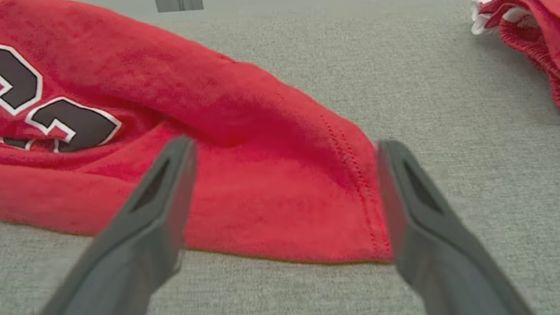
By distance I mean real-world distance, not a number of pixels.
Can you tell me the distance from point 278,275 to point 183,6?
0.63m

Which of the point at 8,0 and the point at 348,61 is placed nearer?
the point at 8,0

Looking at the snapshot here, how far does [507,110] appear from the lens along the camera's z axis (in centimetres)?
26.5

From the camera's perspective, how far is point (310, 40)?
0.35 metres

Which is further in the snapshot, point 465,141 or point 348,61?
point 348,61

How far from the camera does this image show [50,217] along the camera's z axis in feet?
0.70

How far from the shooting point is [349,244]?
19.8 cm

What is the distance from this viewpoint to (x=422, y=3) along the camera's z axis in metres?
0.40

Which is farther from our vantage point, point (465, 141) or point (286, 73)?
point (286, 73)

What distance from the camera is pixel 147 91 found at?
0.24 meters

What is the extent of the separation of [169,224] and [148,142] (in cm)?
16.7

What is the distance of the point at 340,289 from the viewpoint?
0.627 ft

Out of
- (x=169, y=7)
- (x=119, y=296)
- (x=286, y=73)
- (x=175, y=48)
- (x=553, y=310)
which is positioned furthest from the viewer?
(x=169, y=7)

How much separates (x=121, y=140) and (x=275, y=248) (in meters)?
0.11

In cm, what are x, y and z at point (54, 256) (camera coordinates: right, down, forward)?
(-10.4, 4.5, 21.0)

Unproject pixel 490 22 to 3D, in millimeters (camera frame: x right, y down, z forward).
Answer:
(142, -91, 303)

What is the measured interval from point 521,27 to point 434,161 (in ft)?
0.40

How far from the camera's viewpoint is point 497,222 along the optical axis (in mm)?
209

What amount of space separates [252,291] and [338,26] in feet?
0.79

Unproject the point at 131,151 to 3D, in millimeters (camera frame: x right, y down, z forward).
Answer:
(-79, -3, 240)

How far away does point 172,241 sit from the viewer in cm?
8.8

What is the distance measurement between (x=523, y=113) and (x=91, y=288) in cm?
26.0

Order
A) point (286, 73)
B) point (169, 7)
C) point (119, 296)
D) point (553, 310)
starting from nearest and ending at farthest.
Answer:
point (119, 296)
point (553, 310)
point (286, 73)
point (169, 7)
